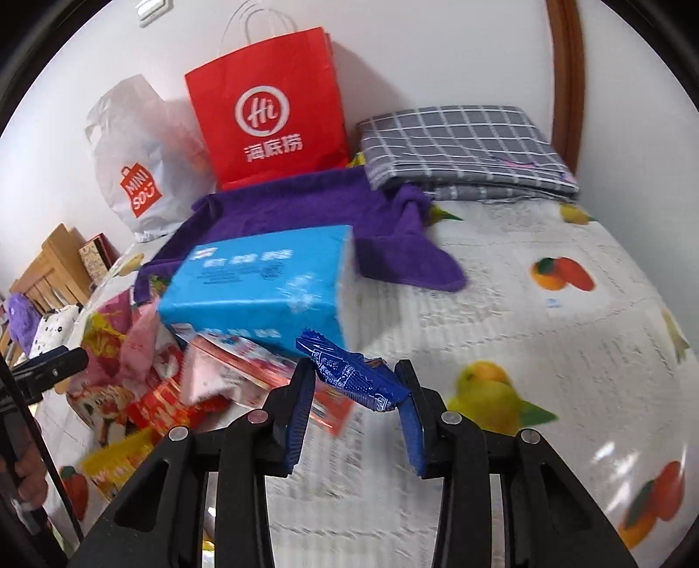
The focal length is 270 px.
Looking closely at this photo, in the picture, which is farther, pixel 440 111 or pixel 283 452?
pixel 440 111

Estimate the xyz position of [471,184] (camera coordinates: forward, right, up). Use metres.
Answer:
(0.310, 0.153, 0.148)

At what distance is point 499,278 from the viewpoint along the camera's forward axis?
8.67 inches

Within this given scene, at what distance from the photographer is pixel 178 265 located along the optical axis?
257 millimetres

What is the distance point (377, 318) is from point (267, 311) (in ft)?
0.284

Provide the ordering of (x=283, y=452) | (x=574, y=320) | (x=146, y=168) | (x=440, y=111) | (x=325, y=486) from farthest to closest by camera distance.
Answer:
(x=440, y=111), (x=146, y=168), (x=574, y=320), (x=325, y=486), (x=283, y=452)

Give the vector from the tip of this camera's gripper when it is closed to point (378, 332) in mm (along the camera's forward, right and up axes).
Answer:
(71, 17, 10)

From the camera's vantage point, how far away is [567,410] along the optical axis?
4.89 inches

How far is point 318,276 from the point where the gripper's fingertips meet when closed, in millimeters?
64

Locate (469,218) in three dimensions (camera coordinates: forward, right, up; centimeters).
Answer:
(29.7, 13.9, 9.5)

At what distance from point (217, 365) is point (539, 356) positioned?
0.225 metres

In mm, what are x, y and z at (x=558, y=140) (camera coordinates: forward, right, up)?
(387, 446, 342)

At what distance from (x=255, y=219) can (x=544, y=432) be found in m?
0.409

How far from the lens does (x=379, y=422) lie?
150mm

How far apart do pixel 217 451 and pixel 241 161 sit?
43.8 cm

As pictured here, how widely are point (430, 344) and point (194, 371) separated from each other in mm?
169

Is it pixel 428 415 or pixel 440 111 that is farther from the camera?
pixel 440 111

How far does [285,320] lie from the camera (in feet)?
0.546

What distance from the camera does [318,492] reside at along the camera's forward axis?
0.395 feet

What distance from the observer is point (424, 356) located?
179mm

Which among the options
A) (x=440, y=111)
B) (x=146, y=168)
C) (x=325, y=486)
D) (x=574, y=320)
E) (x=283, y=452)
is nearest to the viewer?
(x=283, y=452)

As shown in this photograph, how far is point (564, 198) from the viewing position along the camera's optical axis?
0.999ft

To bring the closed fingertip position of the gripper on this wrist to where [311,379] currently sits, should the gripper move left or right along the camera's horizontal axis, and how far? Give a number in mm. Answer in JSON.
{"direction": "left", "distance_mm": 18}

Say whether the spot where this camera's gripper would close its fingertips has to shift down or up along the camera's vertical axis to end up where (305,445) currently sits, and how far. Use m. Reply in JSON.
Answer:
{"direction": "down", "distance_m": 0.052}

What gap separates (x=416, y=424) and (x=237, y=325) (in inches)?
5.72

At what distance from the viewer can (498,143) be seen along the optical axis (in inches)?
13.99

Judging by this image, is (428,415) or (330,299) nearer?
(428,415)
